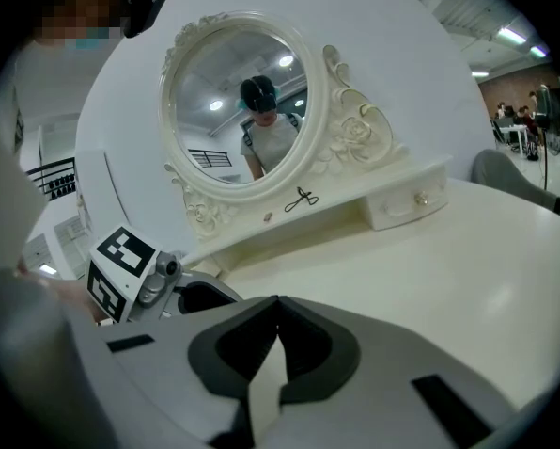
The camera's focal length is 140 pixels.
- point x=339, y=261 depth estimate (cm): 21.7
- point x=330, y=243 or point x=353, y=256 in front: point x=353, y=256
- point x=189, y=244/point x=164, y=274 farther from lens: point x=189, y=244
- point x=258, y=227 depth value (cm): 29.0
- point x=174, y=214 depth from viewpoint (cm): 55.2
